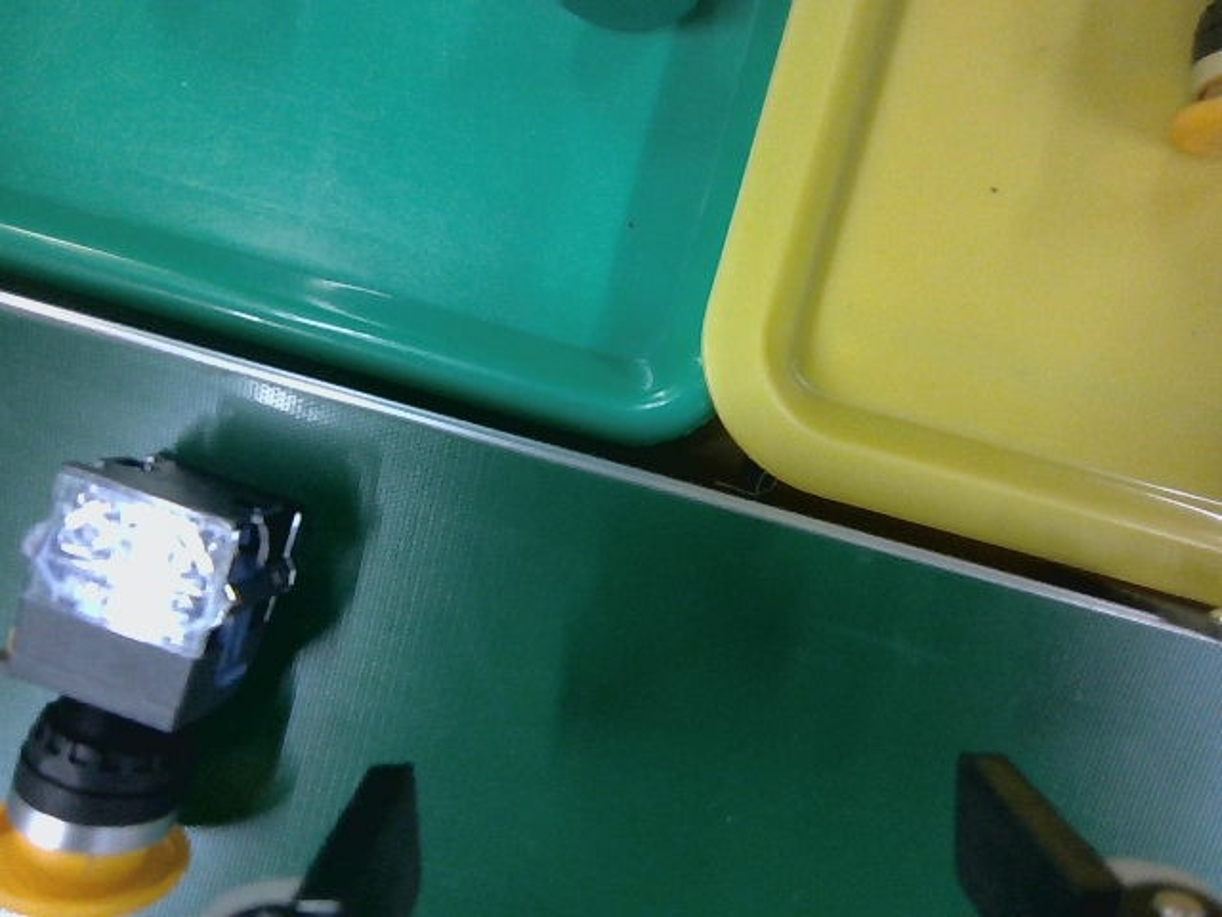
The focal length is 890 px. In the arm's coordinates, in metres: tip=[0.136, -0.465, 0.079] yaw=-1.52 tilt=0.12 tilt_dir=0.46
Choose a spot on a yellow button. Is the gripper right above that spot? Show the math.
Yellow button: pixel (92, 872)
Where the gripper would land: (678, 751)
Gap right in the picture ~ -0.104 m
Gap up in the picture ~ -0.013 m
Picture right, in the arm's axes = (cos(yaw), sin(yaw)) = (cos(-1.52), sin(-1.52)) = (0.051, -0.999)
Picture up, in the arm's axes = (-sin(yaw), cos(yaw)) = (0.999, 0.051)
Move = gap right * picture right + gap up * picture up = -0.104 * (0.051, -0.999) + (-0.013) * (0.999, 0.051) = (-0.018, 0.103) m
Target = tip + move = (0.136, -0.465) + (-0.018, 0.103) = (0.118, -0.362) m
Length of the move = sqrt((-0.018)**2 + 0.103**2) = 0.105 m
Lined up (within 0.02 m)? 0.105 >= 0.02, so no
